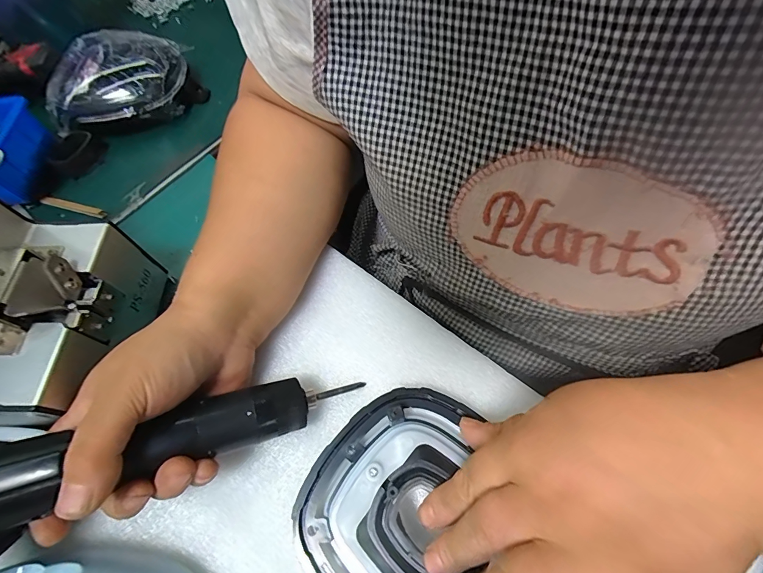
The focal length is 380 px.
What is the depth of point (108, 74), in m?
0.386
